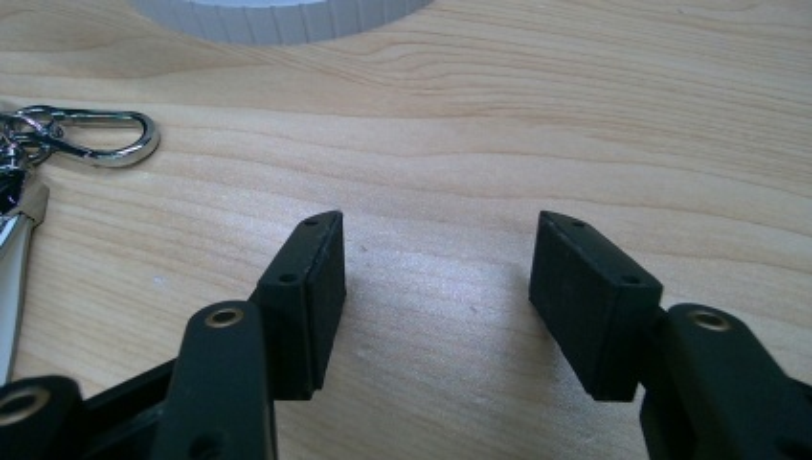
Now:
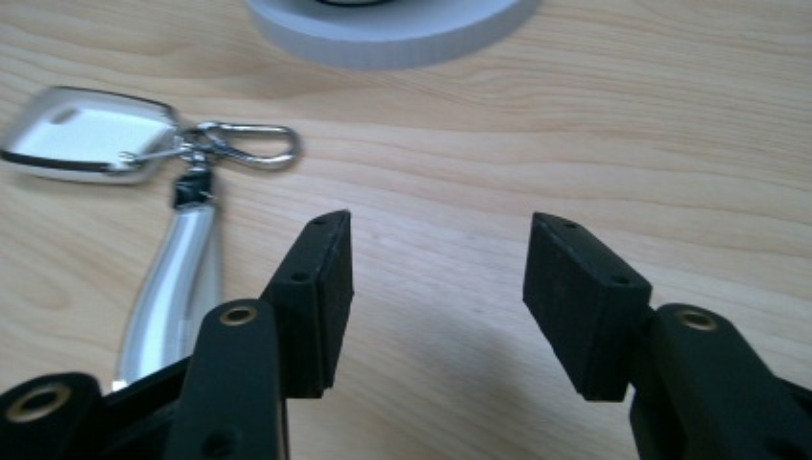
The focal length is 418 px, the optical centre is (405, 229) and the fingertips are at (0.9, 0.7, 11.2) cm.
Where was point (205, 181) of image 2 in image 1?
[17, 182]
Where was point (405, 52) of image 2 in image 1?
[297, 23]
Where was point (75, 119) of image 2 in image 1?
out of view
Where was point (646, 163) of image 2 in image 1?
[577, 154]
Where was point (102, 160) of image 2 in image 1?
out of view
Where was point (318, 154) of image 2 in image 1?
[180, 147]
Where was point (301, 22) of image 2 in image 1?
out of view
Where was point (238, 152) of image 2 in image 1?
[74, 145]
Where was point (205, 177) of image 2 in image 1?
[18, 177]
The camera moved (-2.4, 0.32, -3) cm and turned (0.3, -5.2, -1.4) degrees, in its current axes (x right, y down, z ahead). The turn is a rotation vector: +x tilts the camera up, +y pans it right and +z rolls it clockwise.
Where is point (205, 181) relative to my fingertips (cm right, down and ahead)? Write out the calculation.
Same point in image 1: (17, 182)
Lens distortion: small
Corrected for the turn = (17, 182) rotated by (-0.3, 5.2, 1.4) degrees = (84, 179)
Disparity in x = 84 − 205 = -121 px
Pixels from centre = 84 − 405 = -321 px
Depth = (focal length × move right − pixels from centre × move ahead) ÷ disparity = (418 × (-2.4) − (-321) × (-3)) ÷ (-121) = (-1003.2 − 963) ÷ (-121) = -1966.2 ÷ (-121) = 16.2 cm
Right of the camera = (x − centre x) × depth ÷ focal length = (205 − 405) × 16.2 ÷ 418 = -7.8 cm
Down from the camera = (y − centre y) × depth ÷ focal length = (181 − 229) × 16.2 ÷ 418 = -1.9 cm
Offset = (right, down, depth) − fingertips = (-7.8, -1.9, 16.2) − (0.9, 0.7, 11.2) = (-8.7, -2.6, 5.0) cm
Would the fingertips close on that exact spot? no
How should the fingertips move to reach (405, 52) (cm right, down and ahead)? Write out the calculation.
Same point in image 1: (297, 23)
Lens distortion: small
Corrected for the turn = (297, 23) rotated by (-0.3, 5.2, 1.4) degrees = (342, 27)
Disparity in x = 342 − 405 = -63 px
Pixels from centre = 342 − 405 = -63 px
Depth = (focal length × move right − pixels from centre × move ahead) ÷ disparity = (418 × (-2.4) − (-63) × (-3)) ÷ (-63) = (-1003.2 − 189) ÷ (-63) = -1192.2 ÷ (-63) = 18.9 cm
Right of the camera = (x − centre x) × depth ÷ focal length = (405 − 405) × 18.9 ÷ 418 = 0.0 cm
Down from the camera = (y − centre y) × depth ÷ focal length = (52 − 229) × 18.9 ÷ 418 = -8.0 cm
Offset = (right, down, depth) − fingertips = (0.0, -8.0, 18.9) − (0.9, 0.7, 11.2) = (-0.9, -8.7, 7.7) cm
Would the fingertips close on that exact spot? no
